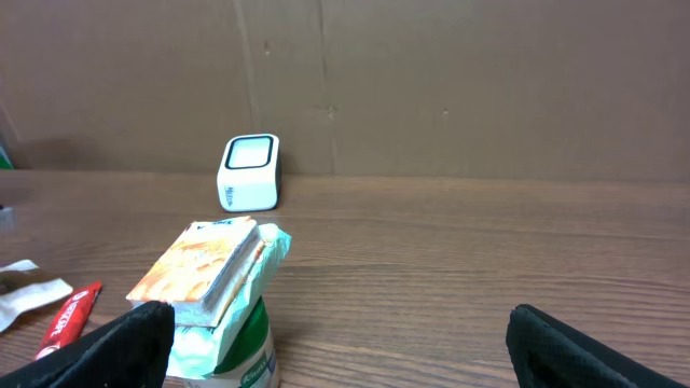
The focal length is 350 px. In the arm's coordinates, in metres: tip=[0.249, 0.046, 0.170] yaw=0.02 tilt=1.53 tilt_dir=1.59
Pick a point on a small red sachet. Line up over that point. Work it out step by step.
Small red sachet: pixel (68, 323)
Spot straight below the gripper: below the image
Error right in the image ≈ -0.280 m
Error up in the image ≈ 0.175 m
Image right, in the arm's axes = (cos(yaw), sin(yaw)) = (cos(0.02), sin(0.02)) = (1.000, 0.020)
Image up, in the arm's axes = (-sin(yaw), cos(yaw)) = (-0.020, 1.000)
Move = error right · image right + error up · image up = -0.280 · (1.000, 0.020) + 0.175 · (-0.020, 1.000) = (-0.284, 0.169) m
Target = tip + move = (0.249, 0.046) + (-0.284, 0.169) = (-0.035, 0.215) m
Length of the move = √((-0.284)² + 0.169²) = 0.330 m
Lined up already (within 0.02 m)? 0.330 ≥ 0.02, so no
